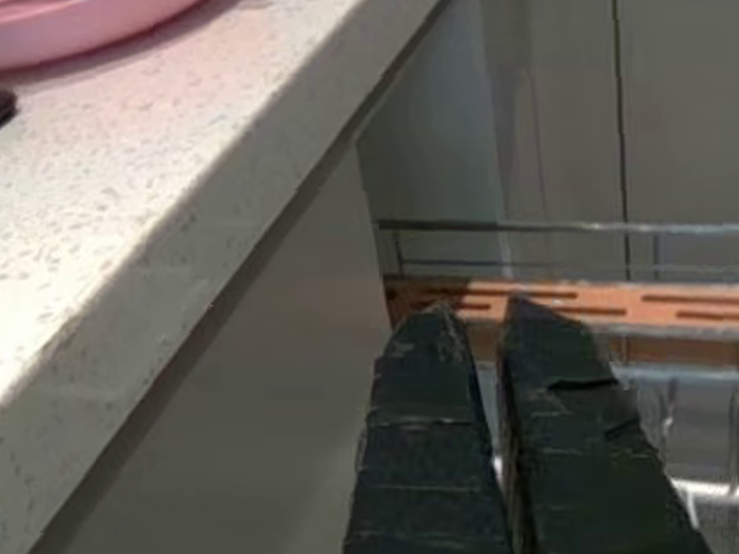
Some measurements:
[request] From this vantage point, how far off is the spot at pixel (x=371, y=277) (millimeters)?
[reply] around 577 mm
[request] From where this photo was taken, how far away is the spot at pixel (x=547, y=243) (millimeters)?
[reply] around 905 mm
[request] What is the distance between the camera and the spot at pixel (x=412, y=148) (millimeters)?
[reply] around 871 mm
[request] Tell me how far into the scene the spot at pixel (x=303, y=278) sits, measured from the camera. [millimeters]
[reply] around 497 mm
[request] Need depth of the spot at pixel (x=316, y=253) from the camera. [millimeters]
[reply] around 511 mm
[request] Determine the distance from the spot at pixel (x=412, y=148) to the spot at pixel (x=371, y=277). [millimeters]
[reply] around 311 mm
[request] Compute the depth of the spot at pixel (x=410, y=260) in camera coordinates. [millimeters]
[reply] around 908 mm
